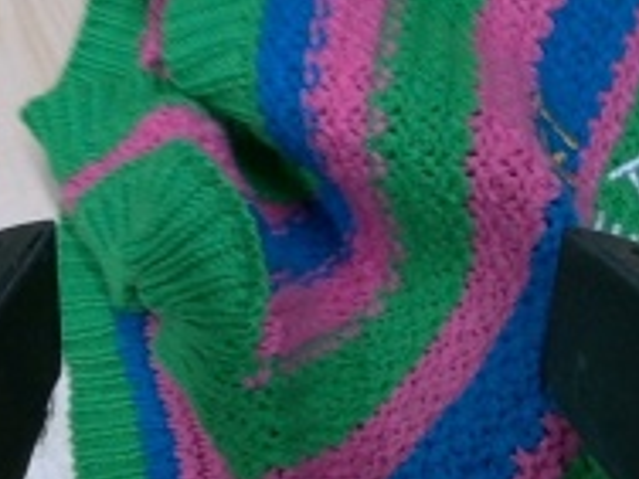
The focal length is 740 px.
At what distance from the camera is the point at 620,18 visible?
149 mm

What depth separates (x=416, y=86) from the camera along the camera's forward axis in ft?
0.408

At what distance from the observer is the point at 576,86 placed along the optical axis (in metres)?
0.141

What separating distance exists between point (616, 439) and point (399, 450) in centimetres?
3.8

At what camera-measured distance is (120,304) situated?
0.142 metres

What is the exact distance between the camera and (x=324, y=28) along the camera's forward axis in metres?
0.132

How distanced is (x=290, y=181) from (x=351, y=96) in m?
0.030

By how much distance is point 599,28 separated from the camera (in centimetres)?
14.7

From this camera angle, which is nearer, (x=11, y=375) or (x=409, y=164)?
(x=11, y=375)

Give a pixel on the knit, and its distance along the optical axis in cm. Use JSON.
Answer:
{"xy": [378, 229], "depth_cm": 13.6}

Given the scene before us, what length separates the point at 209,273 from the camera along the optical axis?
10.1 centimetres

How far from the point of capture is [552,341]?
0.094m

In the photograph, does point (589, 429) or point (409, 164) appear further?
point (409, 164)

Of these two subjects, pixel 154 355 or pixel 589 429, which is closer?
pixel 589 429

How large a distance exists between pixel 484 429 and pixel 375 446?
2.4cm

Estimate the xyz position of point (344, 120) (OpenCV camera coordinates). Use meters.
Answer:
(0.004, -0.020, 0.125)

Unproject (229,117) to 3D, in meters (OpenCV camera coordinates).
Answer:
(-0.017, -0.023, 0.138)
